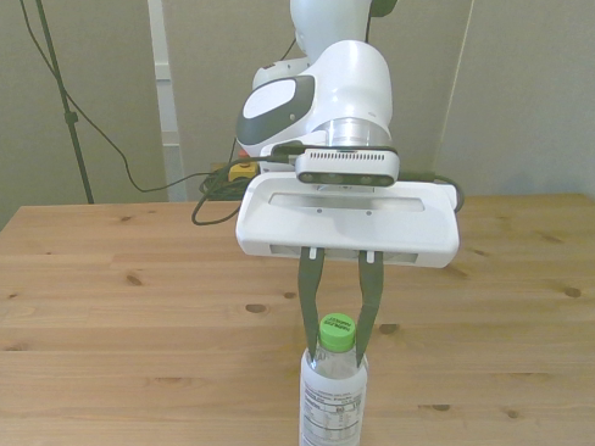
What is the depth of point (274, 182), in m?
0.464
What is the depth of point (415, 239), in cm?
41.5
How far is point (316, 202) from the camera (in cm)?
45.3
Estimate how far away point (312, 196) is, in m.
0.457
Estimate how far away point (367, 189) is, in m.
0.443
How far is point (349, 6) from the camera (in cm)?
60.3
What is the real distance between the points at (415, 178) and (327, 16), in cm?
29.4
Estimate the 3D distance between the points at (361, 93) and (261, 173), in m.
0.129
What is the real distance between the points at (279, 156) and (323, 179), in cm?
4.9
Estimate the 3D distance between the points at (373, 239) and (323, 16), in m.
0.365
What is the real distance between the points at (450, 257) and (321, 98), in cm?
20.7
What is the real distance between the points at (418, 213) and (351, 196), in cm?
6.2
